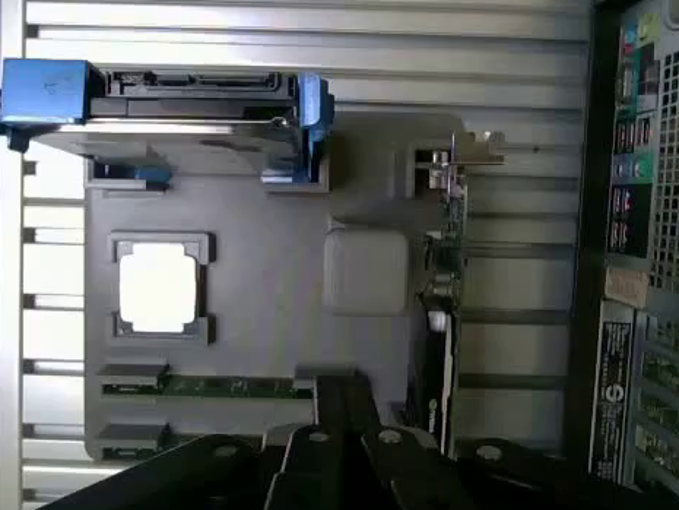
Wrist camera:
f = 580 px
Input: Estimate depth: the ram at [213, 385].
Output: 0.330 metres.
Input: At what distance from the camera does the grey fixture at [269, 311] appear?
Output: 0.331 metres.
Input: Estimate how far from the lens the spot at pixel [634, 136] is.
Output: 0.302 metres.
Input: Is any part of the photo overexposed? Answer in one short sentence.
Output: Yes, the top of the square processor is blown out to plain white.
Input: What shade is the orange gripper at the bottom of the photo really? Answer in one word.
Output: Black
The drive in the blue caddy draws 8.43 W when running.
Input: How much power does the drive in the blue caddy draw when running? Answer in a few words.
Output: 8.43 W
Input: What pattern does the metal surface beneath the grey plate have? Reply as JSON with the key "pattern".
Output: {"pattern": "parallel slats with grooves"}
